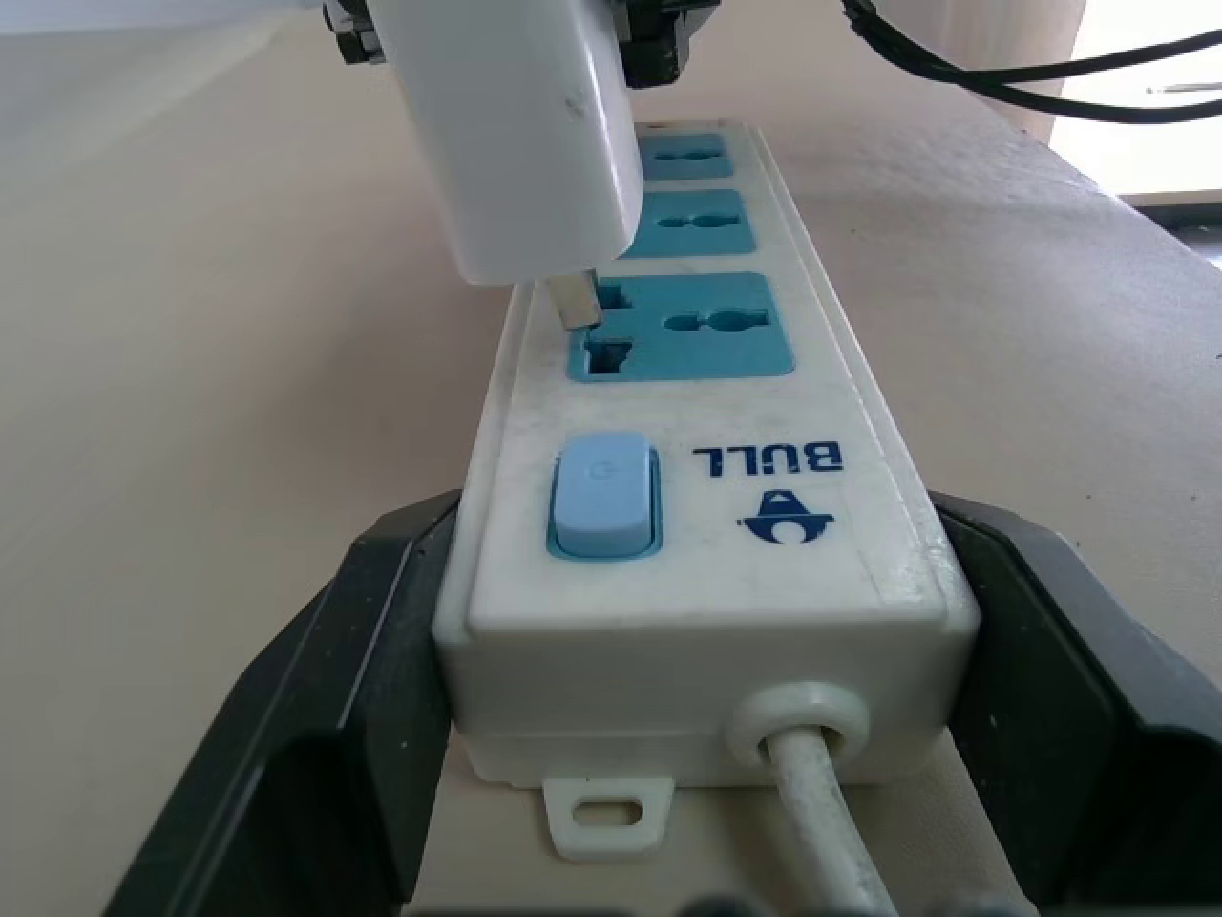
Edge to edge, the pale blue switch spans 12 millimetres.
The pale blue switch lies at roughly 88 millimetres from the camera.
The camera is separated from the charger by 85 millimetres.
